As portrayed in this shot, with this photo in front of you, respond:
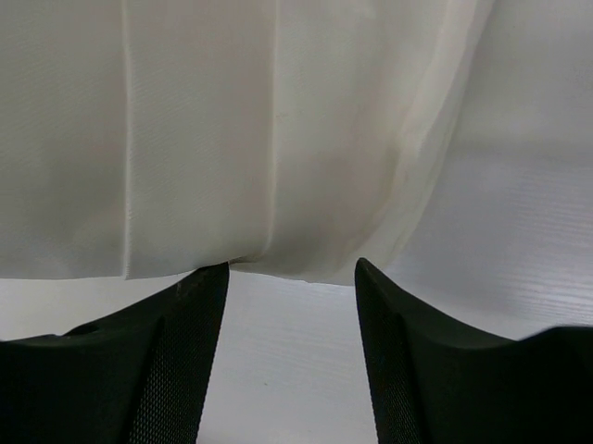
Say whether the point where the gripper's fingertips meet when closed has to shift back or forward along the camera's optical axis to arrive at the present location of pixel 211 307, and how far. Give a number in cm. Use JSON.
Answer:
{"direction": "back", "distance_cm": 2.4}

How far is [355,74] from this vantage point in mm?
127

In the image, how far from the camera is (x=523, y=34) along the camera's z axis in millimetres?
178

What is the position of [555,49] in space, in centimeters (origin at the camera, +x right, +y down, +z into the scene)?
(12.3, -8.3, 17.6)

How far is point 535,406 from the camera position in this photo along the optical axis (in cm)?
3.9

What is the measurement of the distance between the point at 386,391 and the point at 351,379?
19.9cm

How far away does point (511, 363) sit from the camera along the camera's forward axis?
0.04 m

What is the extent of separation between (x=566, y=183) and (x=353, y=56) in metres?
0.14

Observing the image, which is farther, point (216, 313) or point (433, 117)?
point (433, 117)

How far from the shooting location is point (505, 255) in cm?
21.3

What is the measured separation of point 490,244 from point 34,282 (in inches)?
15.98

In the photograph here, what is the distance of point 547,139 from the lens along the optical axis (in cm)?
18.9

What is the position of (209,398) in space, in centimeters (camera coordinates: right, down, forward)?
(-8.6, 16.2, 32.7)

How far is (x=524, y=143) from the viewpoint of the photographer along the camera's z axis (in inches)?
7.56

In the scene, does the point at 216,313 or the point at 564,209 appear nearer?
the point at 216,313

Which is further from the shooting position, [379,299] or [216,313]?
[216,313]

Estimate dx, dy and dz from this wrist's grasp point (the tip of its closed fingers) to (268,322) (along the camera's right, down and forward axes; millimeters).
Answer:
(-22, 61, 132)

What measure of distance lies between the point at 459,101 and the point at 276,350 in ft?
0.72

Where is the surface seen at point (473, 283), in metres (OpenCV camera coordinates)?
(0.104, 0.040, 0.224)

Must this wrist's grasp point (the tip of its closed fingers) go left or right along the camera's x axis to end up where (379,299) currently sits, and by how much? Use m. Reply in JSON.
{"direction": "right", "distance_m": 0.027}

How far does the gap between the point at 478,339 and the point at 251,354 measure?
0.837 feet

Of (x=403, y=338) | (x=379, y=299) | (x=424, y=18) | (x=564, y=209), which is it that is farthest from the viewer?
(x=564, y=209)

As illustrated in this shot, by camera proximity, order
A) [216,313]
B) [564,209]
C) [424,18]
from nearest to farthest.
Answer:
[216,313] < [424,18] < [564,209]

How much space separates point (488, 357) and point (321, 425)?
0.971ft

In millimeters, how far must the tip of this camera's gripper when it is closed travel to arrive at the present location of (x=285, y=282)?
119

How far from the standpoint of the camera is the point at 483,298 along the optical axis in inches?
8.84

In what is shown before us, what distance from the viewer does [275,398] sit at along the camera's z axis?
0.30 m
